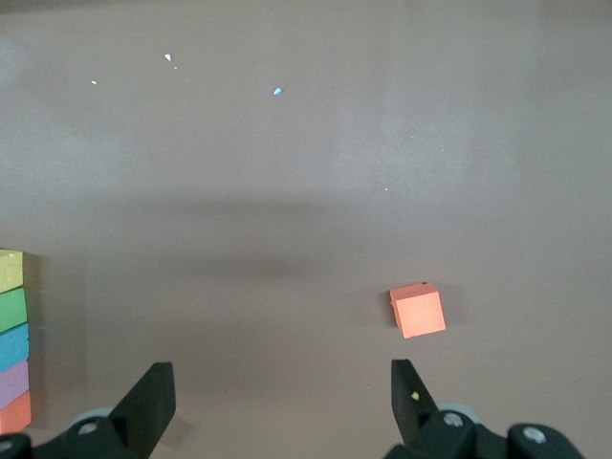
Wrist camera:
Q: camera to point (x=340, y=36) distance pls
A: It's about 54.0 cm away.
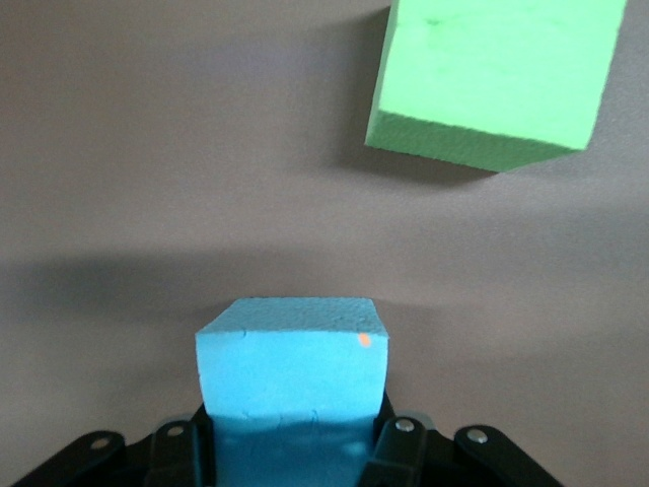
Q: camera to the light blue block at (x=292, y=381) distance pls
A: It's about 11.6 cm away.
